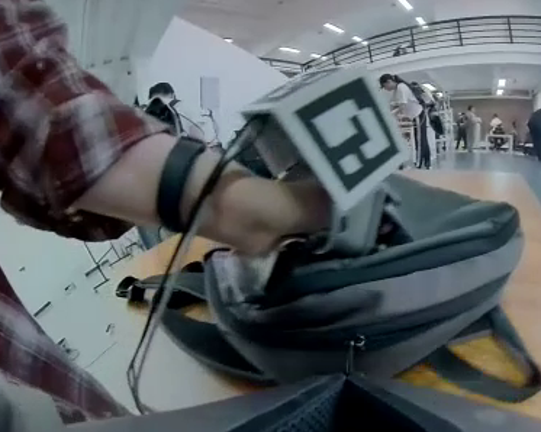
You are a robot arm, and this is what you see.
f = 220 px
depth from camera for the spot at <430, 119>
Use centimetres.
Somewhere near 247.9 centimetres.
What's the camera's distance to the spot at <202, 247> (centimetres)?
Its depth is about 70.3 centimetres.
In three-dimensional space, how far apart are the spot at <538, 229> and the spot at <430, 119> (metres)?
~3.148 metres
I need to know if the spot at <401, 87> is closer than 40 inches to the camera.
No.
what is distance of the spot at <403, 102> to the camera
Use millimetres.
Looks like 2535 millimetres.
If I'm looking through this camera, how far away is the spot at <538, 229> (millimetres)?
About 197 millimetres from the camera.
